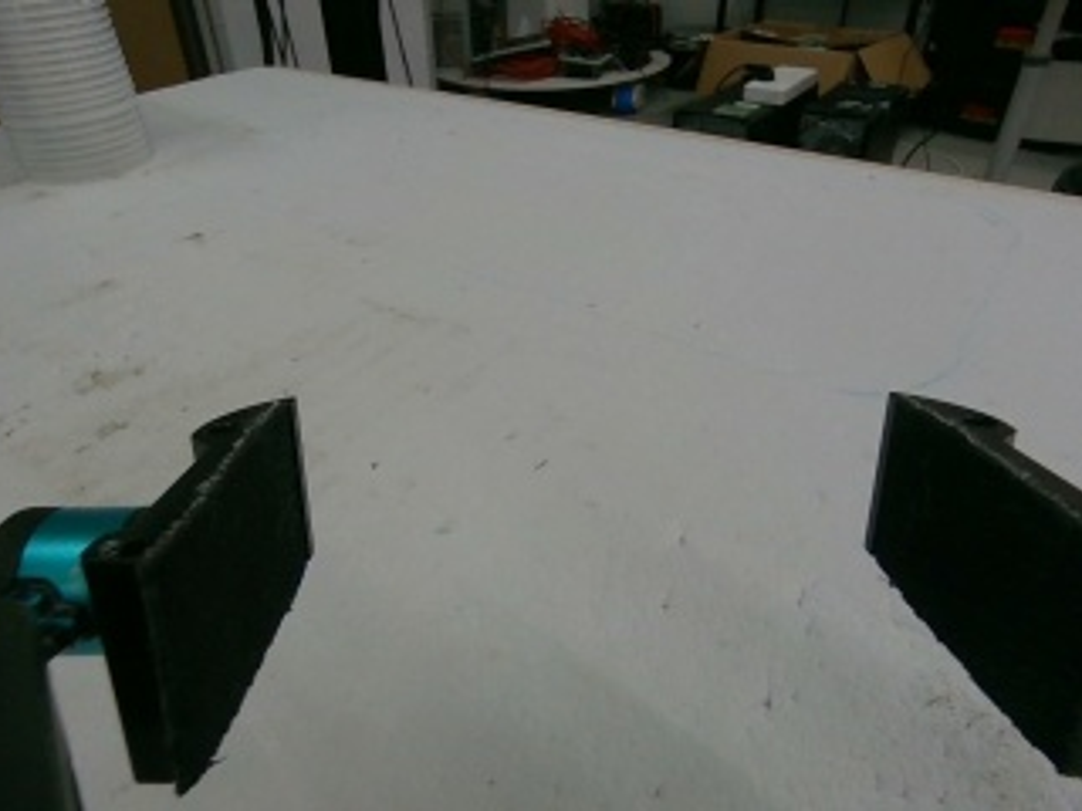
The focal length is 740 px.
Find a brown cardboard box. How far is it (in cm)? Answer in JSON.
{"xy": [857, 55], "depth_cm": 141.1}
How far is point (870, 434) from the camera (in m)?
0.194
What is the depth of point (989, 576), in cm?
7.6
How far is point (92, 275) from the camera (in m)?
0.298
